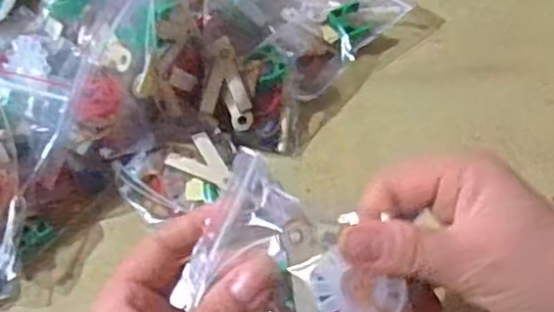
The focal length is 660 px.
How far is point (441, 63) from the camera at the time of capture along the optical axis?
46.3cm

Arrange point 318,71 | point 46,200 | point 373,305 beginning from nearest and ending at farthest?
point 373,305
point 46,200
point 318,71

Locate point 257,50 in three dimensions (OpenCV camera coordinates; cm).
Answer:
(-1.2, -6.8, 42.0)

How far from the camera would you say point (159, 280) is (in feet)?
1.050

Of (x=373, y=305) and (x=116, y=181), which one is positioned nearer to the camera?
(x=373, y=305)

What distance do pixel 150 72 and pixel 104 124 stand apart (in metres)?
0.041

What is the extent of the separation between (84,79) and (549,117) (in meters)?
0.299

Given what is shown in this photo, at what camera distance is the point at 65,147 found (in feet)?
1.299

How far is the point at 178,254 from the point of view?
32.9cm

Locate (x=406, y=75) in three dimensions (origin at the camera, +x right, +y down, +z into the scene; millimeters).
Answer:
(93, -58, 461)

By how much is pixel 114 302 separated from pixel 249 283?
6.7 cm

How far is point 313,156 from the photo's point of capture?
42.5 centimetres

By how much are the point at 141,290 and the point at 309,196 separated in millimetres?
129

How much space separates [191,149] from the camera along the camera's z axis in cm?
40.3

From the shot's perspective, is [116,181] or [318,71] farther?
[318,71]

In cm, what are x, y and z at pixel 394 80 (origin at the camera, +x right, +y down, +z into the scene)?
(8.4, -5.4, 45.9)

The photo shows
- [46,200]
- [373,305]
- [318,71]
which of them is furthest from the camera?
[318,71]

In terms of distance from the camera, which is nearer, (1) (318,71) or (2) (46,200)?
(2) (46,200)

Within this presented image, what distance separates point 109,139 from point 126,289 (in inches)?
4.41

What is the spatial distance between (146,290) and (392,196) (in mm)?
124

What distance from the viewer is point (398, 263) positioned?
10.80 inches

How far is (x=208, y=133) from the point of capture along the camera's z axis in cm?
41.2

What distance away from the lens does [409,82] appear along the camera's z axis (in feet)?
1.509
